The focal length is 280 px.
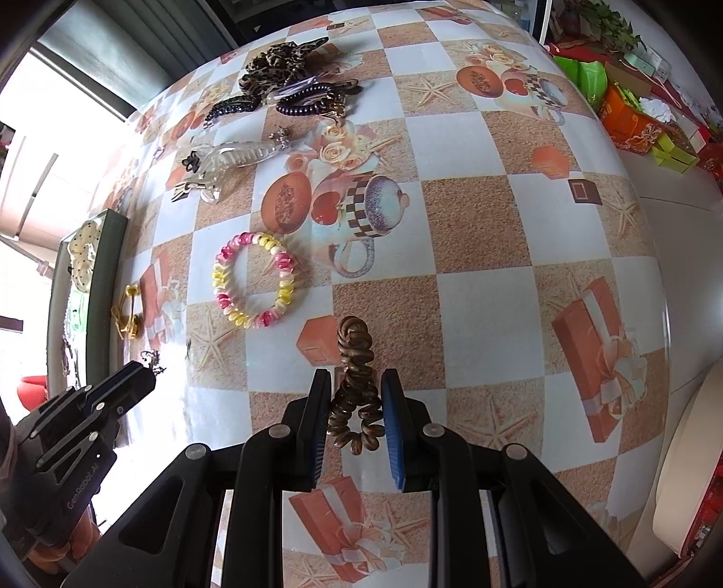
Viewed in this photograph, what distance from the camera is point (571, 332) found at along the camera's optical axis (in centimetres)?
12.9

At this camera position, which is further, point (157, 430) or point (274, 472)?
point (157, 430)

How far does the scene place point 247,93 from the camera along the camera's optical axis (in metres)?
0.203

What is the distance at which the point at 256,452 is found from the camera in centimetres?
6.3

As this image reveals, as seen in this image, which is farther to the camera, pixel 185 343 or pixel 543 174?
pixel 185 343

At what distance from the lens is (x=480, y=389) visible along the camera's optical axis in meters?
0.142

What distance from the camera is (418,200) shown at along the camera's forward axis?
16.7 cm

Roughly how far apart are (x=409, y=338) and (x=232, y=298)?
12.6cm

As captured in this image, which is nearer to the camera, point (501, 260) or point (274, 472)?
point (274, 472)

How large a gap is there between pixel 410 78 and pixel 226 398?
30.8 centimetres

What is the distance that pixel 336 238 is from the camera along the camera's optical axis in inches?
6.92

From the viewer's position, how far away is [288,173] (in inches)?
7.64

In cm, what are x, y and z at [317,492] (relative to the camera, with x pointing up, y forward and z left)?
(-12.1, 15.4, 2.4)

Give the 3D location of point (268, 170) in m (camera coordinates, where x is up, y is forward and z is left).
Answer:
(0.113, 0.200, 0.070)

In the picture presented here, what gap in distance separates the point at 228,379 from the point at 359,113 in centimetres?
23.1

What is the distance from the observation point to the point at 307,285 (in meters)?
0.176

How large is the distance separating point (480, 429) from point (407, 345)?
67 millimetres

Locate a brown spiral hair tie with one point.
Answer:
(355, 385)
